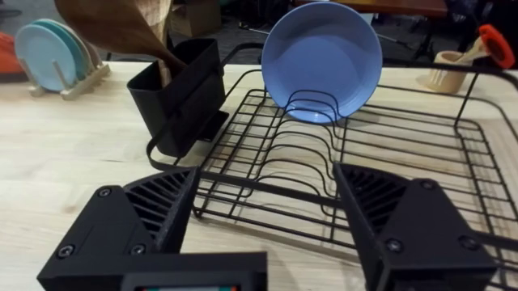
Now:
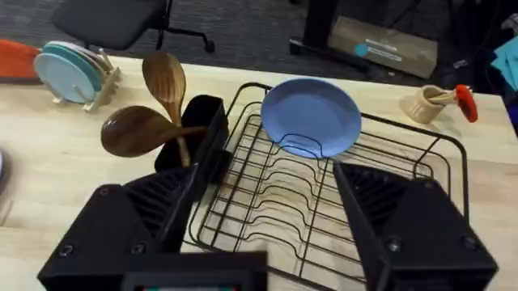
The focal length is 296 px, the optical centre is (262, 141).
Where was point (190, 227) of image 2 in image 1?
hidden
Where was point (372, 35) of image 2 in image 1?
hidden
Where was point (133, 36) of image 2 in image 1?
hidden
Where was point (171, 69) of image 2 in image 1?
out of view
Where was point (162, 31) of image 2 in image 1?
hidden
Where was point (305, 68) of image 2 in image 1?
hidden
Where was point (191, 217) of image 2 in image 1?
hidden
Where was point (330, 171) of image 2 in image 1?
[352, 135]
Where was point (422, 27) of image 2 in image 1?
hidden
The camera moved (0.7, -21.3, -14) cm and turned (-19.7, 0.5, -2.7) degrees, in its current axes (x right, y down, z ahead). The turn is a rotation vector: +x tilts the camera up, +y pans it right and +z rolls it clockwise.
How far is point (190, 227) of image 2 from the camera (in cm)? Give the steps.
Same point in image 1: hidden, so can't triangulate
Estimated depth ≈ 48.5 cm
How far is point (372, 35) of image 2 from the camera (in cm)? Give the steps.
Same point in image 1: hidden, so can't triangulate
Estimated depth ≈ 194.3 cm
